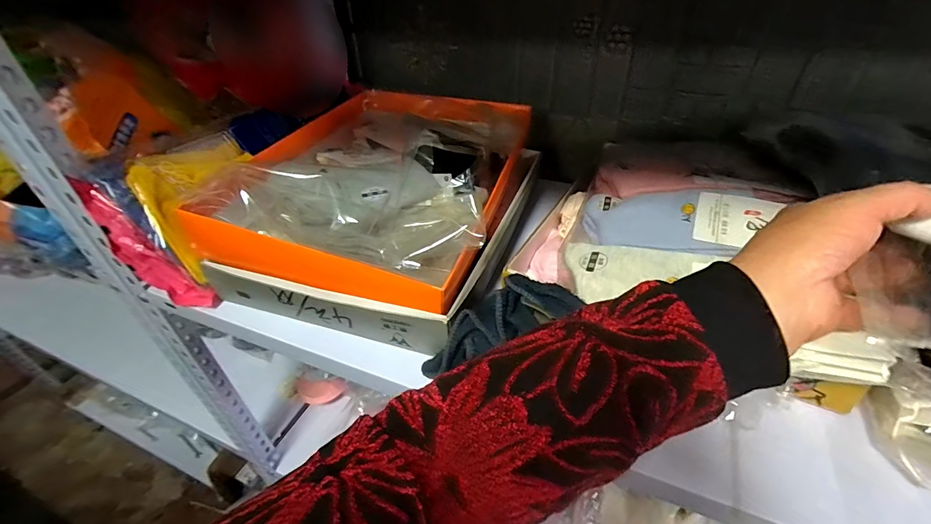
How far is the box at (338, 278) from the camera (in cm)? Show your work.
Opposite edges: (176, 212), (522, 212)
Physical span ≈ 40.6 cm
Span in the image = 522 - 176 = 346 px
Focal length ≈ 410 px
Depth = focal length · physical span / span in the image = 410 · 40.6 / 346 = 48.1 cm
